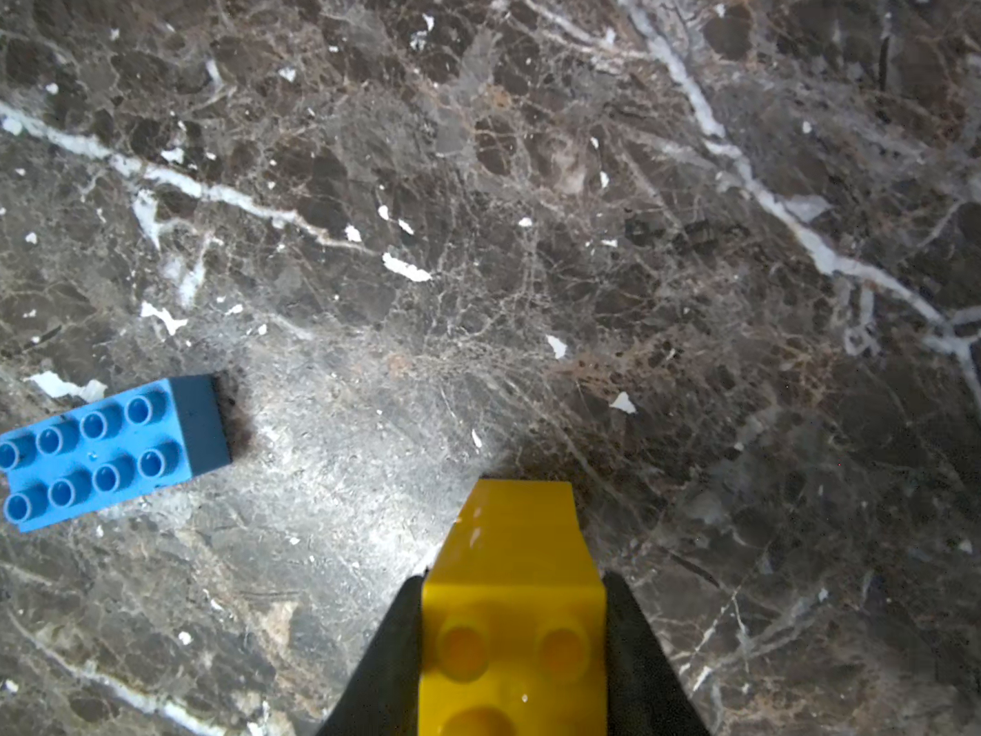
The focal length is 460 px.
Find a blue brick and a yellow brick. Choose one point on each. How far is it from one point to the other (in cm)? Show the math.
Blue brick: pixel (110, 452), depth ≈ 15.2 cm
Yellow brick: pixel (513, 539), depth ≈ 10.6 cm
Gap across the image ≈ 13.1 cm
Depth gap = 15.2 - 10.6 = 4.6 cm
Total distance = √(gap across the image² + depth gap²) = √(13.1² + 4.6²) = 13.9 cm
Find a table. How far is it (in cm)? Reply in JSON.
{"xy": [565, 195], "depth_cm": 15.8}
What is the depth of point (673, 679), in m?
0.067
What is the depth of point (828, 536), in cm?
14.8
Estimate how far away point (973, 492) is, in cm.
14.5
